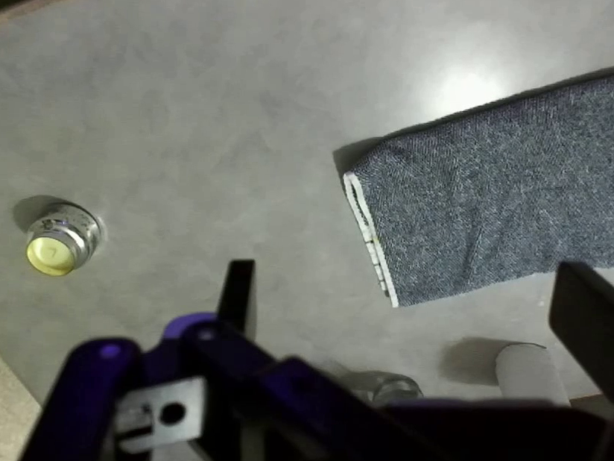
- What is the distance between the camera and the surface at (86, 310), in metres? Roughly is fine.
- 0.79 m
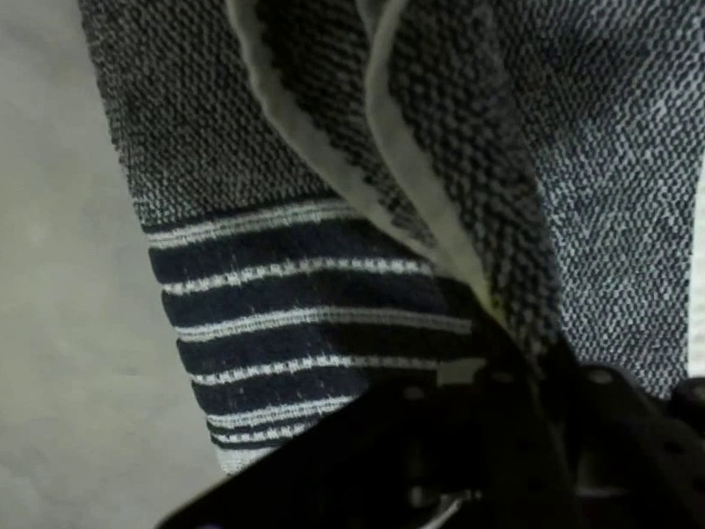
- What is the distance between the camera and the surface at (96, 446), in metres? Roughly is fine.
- 0.35 m
